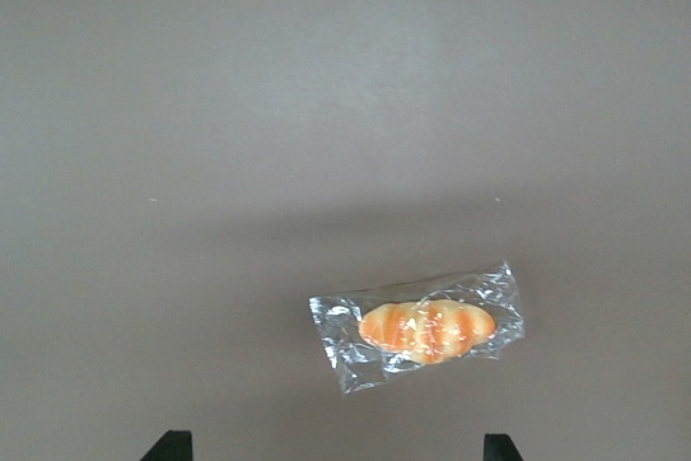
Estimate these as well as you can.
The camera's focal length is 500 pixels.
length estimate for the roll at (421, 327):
13.0cm.
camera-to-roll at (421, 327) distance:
46.9cm.
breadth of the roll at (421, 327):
6.0cm.
